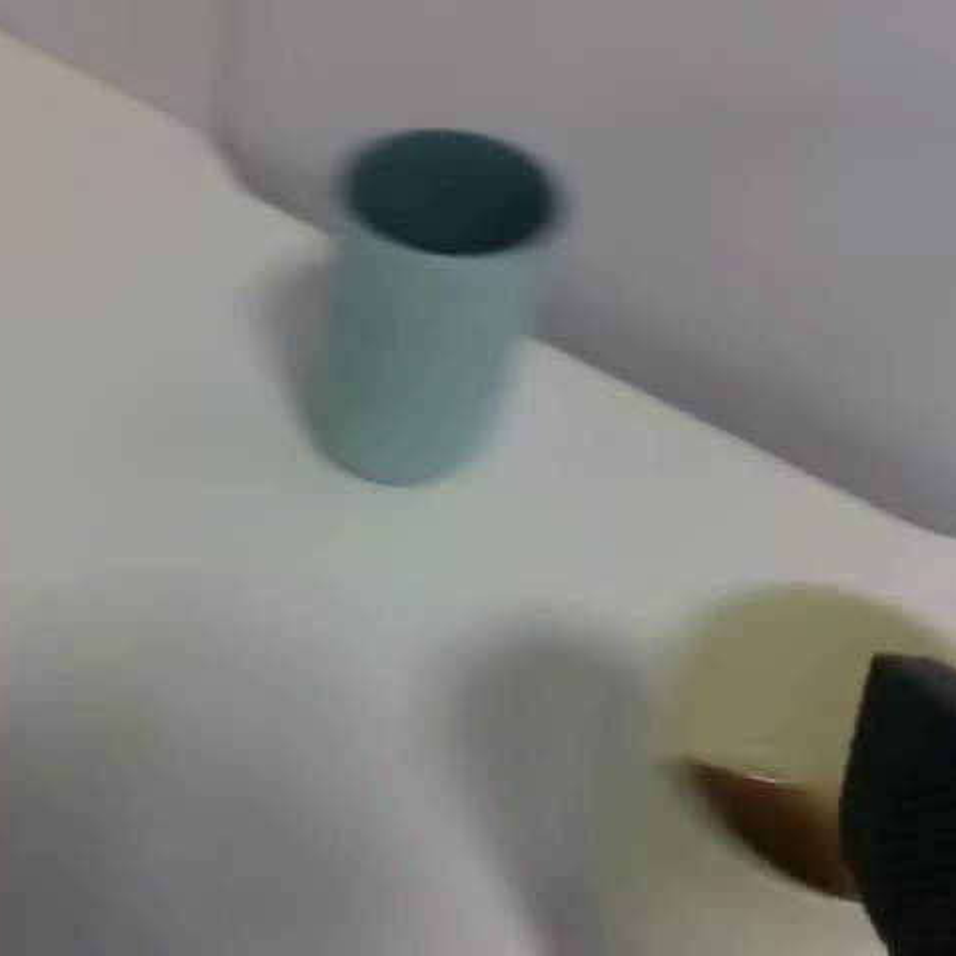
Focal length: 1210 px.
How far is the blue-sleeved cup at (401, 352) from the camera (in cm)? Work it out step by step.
True size ~ 11.8 cm
Edges: (362, 474), (473, 133)
Size in pixels = sqrt((473 - 362)**2 + (474 - 133)**2) = 359 px
Distance = focal length * true size / size in pixels = 1210 * 11.8 / 359 = 39.8 cm
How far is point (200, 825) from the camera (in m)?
0.319
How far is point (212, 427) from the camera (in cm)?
43.2
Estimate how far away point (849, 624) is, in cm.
26.5
